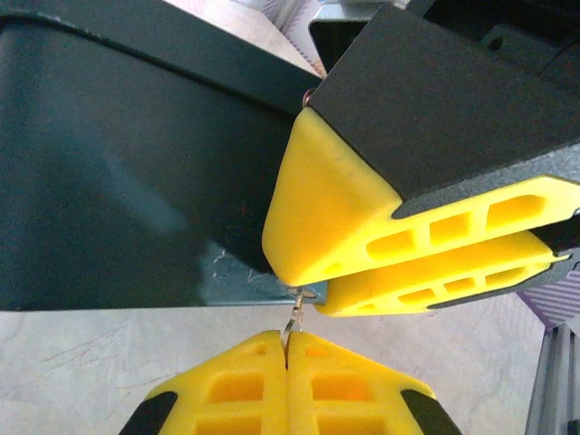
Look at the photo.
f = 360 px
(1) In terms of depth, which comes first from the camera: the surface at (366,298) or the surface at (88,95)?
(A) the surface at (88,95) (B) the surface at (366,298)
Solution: A
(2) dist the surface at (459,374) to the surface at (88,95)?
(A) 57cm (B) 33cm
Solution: B
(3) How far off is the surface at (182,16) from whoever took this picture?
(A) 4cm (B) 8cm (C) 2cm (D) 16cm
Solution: B
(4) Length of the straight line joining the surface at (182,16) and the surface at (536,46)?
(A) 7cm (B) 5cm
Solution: A
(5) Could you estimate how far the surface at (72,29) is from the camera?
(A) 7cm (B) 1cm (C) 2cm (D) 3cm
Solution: A
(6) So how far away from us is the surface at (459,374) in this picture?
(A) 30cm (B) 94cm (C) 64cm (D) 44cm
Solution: A
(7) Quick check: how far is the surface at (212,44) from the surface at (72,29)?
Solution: 3cm.
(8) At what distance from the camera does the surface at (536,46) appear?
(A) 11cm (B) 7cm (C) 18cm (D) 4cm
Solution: B
